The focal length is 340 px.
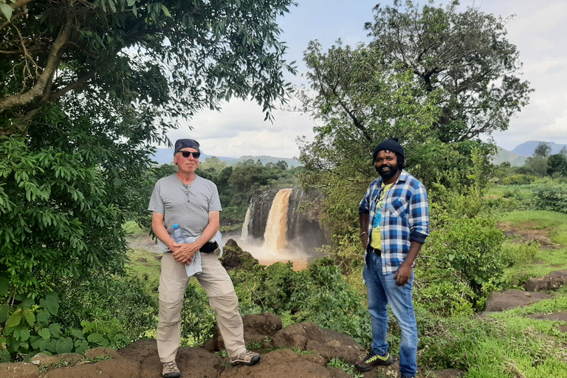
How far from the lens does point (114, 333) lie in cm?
384

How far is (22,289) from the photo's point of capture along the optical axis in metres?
3.41

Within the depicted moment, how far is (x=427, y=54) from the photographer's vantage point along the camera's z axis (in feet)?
48.3

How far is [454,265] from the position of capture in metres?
6.02

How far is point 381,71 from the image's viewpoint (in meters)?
9.80

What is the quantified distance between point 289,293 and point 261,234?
56.0 ft

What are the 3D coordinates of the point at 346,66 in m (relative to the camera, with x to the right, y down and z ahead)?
(1.75, -3.39, 9.46)

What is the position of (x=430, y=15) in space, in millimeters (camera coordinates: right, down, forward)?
(5777, -6854, 13438)

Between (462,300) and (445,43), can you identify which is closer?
(462,300)

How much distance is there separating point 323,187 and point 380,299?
9180 mm

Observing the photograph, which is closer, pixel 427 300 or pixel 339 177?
pixel 427 300

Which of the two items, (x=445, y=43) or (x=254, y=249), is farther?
(x=254, y=249)

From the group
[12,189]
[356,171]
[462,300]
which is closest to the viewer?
[12,189]

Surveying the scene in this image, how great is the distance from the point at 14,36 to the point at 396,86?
27.4ft

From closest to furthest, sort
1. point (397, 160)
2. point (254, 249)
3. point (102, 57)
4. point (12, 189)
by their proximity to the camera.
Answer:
point (397, 160) → point (12, 189) → point (102, 57) → point (254, 249)

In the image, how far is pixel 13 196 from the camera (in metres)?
3.35

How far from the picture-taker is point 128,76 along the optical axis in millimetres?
4660

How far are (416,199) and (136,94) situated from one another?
12.1 ft

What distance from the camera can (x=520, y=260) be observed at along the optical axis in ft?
30.2

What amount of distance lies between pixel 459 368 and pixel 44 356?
146 inches

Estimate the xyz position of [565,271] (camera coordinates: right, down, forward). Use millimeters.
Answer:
(5670, 1653, 6844)

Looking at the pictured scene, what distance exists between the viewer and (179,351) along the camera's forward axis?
3.15m

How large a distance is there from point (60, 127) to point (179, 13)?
216 cm
